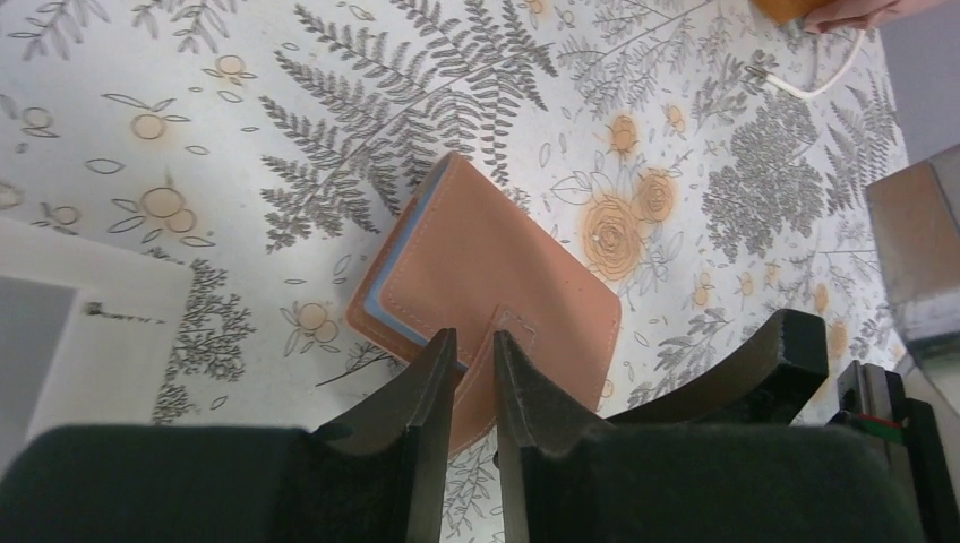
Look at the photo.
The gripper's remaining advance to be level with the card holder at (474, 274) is 1.3 inches.
